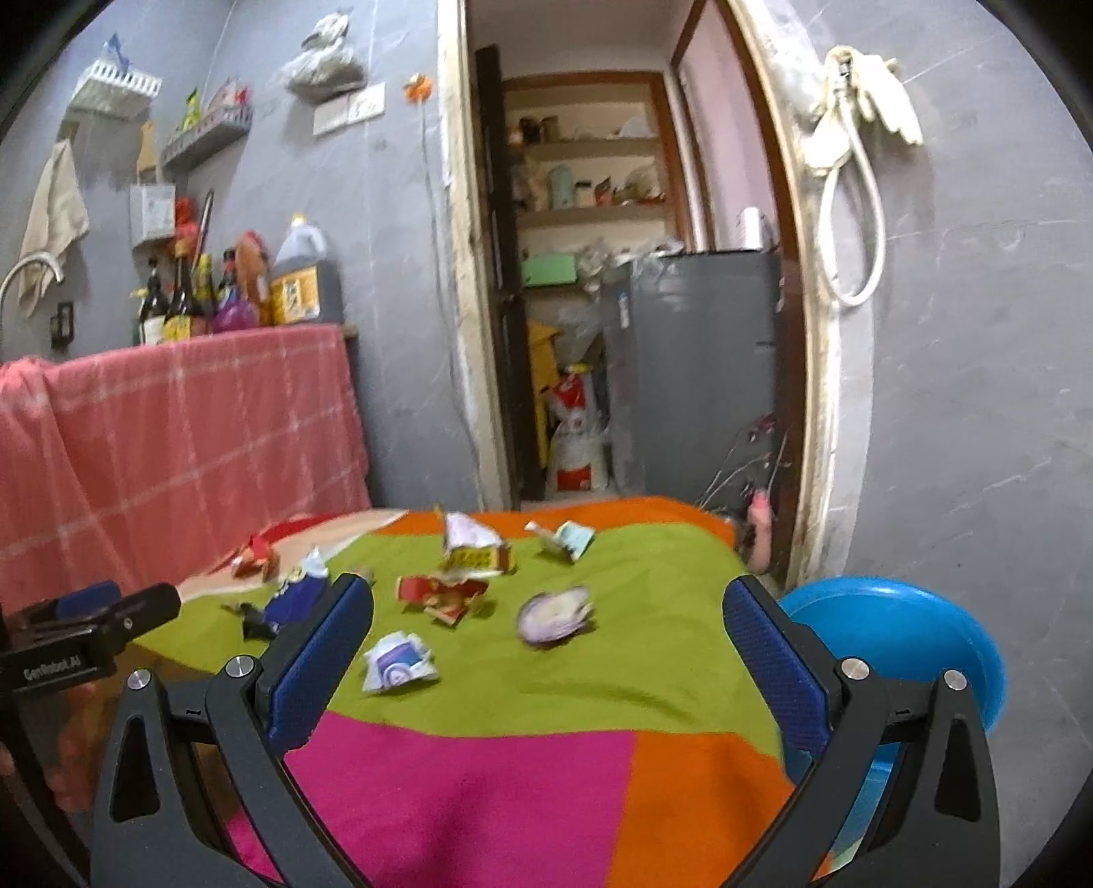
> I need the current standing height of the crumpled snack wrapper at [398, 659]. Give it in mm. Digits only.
19
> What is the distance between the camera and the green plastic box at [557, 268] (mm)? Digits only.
1727
